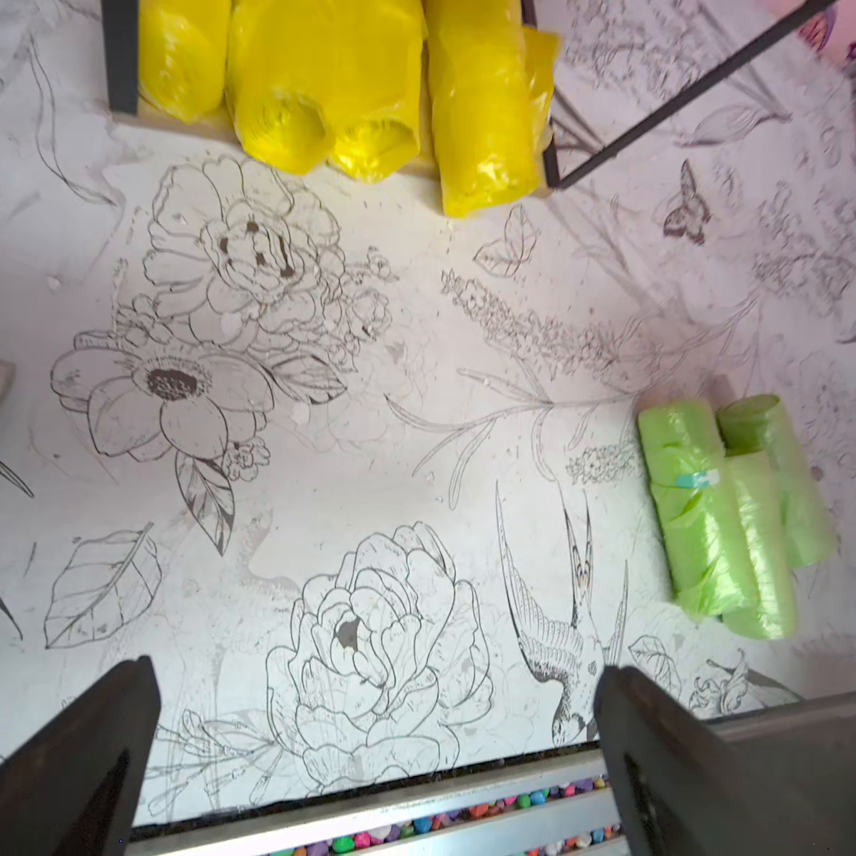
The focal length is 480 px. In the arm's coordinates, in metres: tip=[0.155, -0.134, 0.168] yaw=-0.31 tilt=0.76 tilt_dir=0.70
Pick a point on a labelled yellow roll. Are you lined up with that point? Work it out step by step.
Labelled yellow roll: at (191, 37)
Where the gripper would land if it went straight down: (234, 577)
Error right in the picture ≈ -0.036 m
Error up in the picture ≈ 0.216 m
Picture right, in the arm's axes = (cos(yaw), sin(yaw)) = (cos(-0.31), sin(-0.31)) = (0.952, -0.305)
Picture up, in the arm's axes = (-sin(yaw), cos(yaw)) = (0.305, 0.952)
Move = error right × picture right + error up × picture up = -0.036 × (0.952, -0.305) + 0.216 × (0.305, 0.952) = (0.032, 0.217) m
New position = tip + move = (0.155, -0.134) + (0.032, 0.217) = (0.187, 0.083) m
Distance to move = √(0.032² + 0.217²) = 0.219 m
Lined up (within 0.02 m)? 0.219 ≥ 0.02, so no
